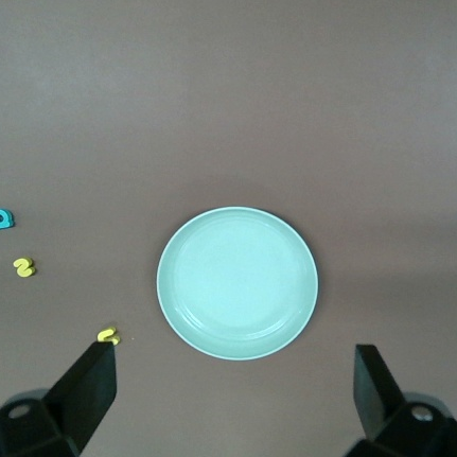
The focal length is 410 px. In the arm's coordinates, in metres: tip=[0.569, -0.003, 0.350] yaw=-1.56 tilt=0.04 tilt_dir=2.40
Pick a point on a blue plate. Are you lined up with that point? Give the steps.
Blue plate: at (238, 271)
Where the gripper would land: (260, 215)
Gap right in the picture ≈ -0.030 m
Gap up in the picture ≈ -0.077 m
Picture right, in the arm's axes = (cos(yaw), sin(yaw)) = (cos(-1.56), sin(-1.56)) = (0.011, -1.000)
Picture up, in the arm's axes = (-sin(yaw), cos(yaw)) = (1.000, 0.011)
Move = gap right × picture right + gap up × picture up = -0.030 × (0.011, -1.000) + (-0.077) × (1.000, 0.011) = (-0.077, 0.029) m
Target = tip + move = (0.569, -0.003) + (-0.077, 0.029) = (0.492, 0.026) m
Length of the move = √((-0.077)² + 0.029²) = 0.082 m
Lined up (within 0.02 m)? 0.082 ≥ 0.02, so no
